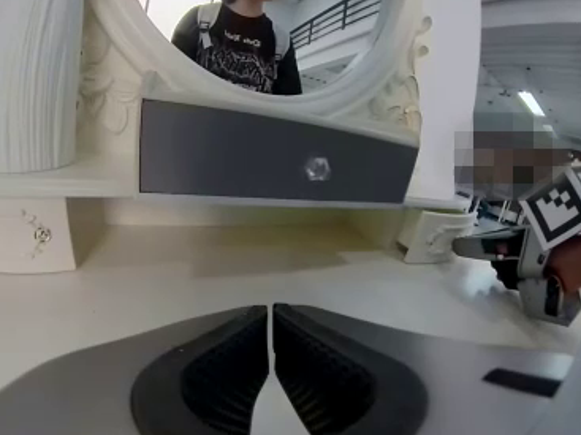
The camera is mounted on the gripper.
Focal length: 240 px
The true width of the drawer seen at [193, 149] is 5.6 centimeters.
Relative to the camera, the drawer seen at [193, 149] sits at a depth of 14.2 centimeters.
